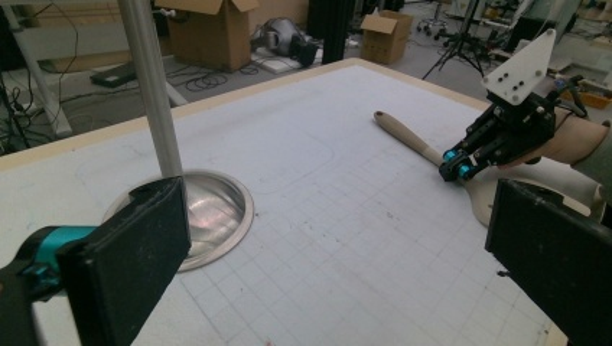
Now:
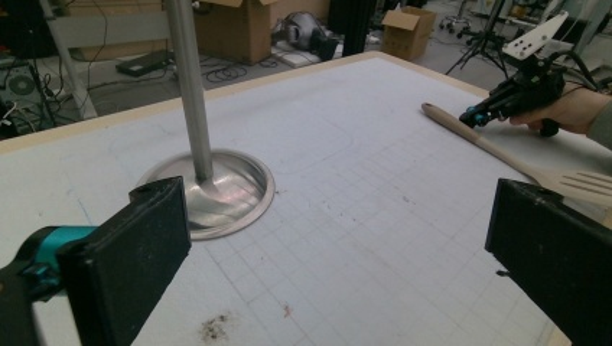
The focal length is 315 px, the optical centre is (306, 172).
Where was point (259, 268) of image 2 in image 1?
[238, 301]
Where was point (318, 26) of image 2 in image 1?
[297, 32]
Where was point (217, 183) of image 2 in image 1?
[192, 208]
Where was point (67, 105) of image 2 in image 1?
[38, 120]
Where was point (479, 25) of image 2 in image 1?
[455, 26]
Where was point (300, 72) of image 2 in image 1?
[280, 83]
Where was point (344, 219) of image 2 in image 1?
[327, 241]
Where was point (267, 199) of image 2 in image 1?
[246, 223]
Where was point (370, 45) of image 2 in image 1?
[349, 49]
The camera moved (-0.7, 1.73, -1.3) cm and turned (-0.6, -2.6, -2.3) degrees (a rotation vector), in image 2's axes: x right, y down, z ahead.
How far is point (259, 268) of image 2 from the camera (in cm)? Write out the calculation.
Match in image 1: (238, 301)
Lens distortion: small
Without the rotation = (238, 301) rotated by (0.6, 2.6, 2.3) degrees = (248, 294)
Shift in y = 294 - 268 = 26 px
Pixels from centre = 294 - 172 = 122 px
Depth = (focal length * move down - pixels from centre * move ahead) / shift = (315 * 1.73 - 122 * (-1.3)) / 26 = (544.95 - (-158.6)) / 26 = 703.55 / 26 = 27.1 cm
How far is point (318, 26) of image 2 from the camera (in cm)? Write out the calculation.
Match in image 1: (297, 32)
Lens distortion: small
Without the rotation = (297, 32) rotated by (0.6, 2.6, 2.3) degrees = (317, 28)
Shift in y = 28 - 26 = 2 px, too small to triangulate
Depth ~ 249.2 cm
